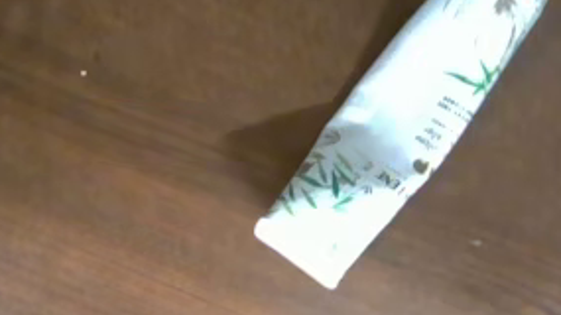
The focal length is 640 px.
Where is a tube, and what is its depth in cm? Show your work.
Location: (392, 132)
Endpoints: (378, 60), (467, 125)
Span in pixels = √((467 − 378)² + (125 − 60)²) = 110 px
True span ≈ 5.9 cm
Distance = focal length × true span ÷ span in pixels = 640 × 5.9 ÷ 110 = 34.3 cm
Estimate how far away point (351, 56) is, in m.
0.355
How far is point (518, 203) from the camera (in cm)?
37.1
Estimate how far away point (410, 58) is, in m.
0.332
